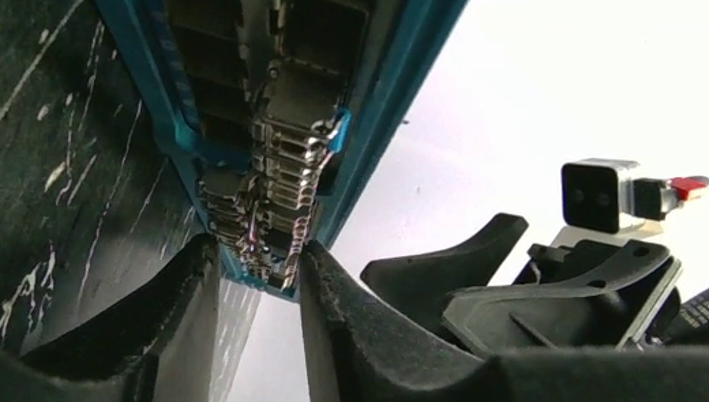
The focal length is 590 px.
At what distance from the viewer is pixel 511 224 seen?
1.309 feet

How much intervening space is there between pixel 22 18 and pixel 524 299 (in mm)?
267

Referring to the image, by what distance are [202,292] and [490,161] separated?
73.1 centimetres

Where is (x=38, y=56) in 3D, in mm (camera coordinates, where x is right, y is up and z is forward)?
(-37, 17, 64)

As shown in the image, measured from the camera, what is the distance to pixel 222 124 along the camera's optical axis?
10.8 centimetres

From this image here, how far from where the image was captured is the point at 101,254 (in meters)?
0.107

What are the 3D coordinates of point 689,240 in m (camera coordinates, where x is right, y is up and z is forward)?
(0.416, -0.049, 0.810)

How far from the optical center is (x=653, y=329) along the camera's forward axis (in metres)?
0.355

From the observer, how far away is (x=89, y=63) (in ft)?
0.252

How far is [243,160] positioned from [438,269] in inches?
10.16

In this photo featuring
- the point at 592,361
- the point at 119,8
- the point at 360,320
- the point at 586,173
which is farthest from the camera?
the point at 586,173

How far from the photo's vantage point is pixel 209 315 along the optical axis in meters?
0.124

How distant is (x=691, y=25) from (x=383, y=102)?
0.802 meters

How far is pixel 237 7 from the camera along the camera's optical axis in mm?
69

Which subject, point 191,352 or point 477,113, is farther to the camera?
point 477,113

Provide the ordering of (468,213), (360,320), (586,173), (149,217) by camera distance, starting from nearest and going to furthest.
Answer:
(360,320) < (149,217) < (586,173) < (468,213)

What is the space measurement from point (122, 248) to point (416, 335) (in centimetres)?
6.6

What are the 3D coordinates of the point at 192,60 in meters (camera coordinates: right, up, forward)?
(-0.024, 0.021, 0.085)

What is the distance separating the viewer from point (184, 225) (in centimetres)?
17.2

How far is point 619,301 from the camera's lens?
0.310m

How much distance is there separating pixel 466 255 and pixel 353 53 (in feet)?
1.032

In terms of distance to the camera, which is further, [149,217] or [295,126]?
[149,217]

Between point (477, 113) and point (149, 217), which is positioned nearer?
point (149, 217)
